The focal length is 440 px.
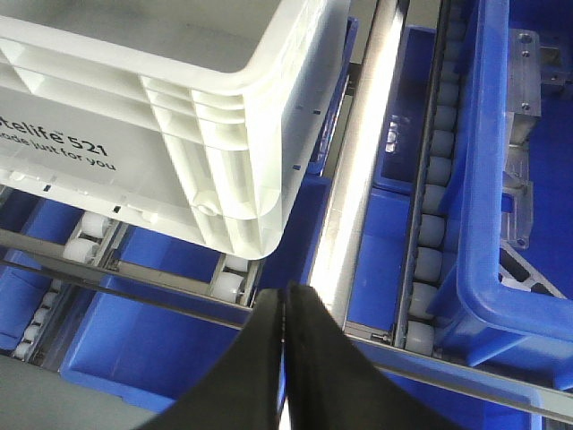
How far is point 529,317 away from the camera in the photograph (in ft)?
0.729

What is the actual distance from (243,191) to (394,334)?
0.173 m

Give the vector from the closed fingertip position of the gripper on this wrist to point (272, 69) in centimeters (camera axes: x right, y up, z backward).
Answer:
(-0.7, 9.4, -9.6)

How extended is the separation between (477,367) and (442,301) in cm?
6.7

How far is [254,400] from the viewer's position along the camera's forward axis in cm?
6.4

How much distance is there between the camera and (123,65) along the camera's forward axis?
0.703ft

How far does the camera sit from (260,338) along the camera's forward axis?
0.085 m

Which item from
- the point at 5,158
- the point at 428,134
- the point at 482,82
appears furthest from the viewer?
the point at 428,134

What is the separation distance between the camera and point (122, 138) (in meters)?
0.298

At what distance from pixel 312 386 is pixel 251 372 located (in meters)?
0.010

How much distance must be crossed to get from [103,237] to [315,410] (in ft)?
1.267

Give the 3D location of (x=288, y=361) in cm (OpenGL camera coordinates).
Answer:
(0.0, -3.4, -9.5)

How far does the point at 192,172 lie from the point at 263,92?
9.3 centimetres

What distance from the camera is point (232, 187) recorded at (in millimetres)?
295

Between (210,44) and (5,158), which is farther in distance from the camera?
(210,44)

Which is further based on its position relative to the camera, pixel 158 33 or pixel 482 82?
pixel 158 33

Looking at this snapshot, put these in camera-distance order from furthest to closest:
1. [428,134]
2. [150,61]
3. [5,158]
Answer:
[428,134]
[5,158]
[150,61]

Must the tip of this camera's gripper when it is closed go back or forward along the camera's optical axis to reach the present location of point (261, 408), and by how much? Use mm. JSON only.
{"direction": "back", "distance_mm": 58}

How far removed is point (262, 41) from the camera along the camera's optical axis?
22.5cm

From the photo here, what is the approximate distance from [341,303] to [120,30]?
1.431 ft

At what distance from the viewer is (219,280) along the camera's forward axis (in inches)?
15.07

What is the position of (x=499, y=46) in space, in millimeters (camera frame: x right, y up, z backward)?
(149, 110, -317)

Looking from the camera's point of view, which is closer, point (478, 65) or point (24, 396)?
point (478, 65)

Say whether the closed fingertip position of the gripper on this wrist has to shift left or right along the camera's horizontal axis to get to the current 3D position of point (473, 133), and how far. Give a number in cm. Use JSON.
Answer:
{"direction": "right", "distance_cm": 11.6}

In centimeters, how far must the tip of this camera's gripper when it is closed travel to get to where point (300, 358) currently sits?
3.7

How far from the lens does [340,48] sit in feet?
1.608

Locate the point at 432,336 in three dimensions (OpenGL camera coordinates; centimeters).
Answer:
(11.8, -11.0, -36.3)
